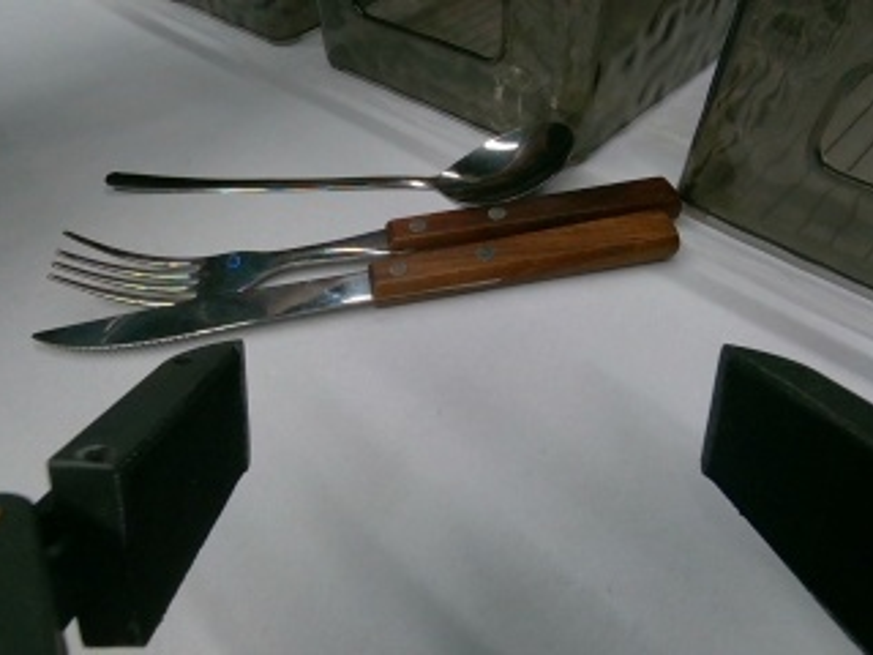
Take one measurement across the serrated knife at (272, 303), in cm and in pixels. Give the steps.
Actual size ~ 19.7 cm
Endpoints: (49, 343), (674, 232)
Apparent size = sqrt((674 - 49)**2 + (343 - 232)**2) = 635 px
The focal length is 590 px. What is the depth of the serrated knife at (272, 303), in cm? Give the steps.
Distance = focal length * actual size / apparent size = 590 * 19.7 / 635 = 18.3 cm
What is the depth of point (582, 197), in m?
0.193
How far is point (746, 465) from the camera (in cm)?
8.6
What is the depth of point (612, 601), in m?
0.125
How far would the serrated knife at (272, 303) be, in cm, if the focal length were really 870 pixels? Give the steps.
Distance = focal length * actual size / apparent size = 870 * 19.7 / 635 = 27.0 cm
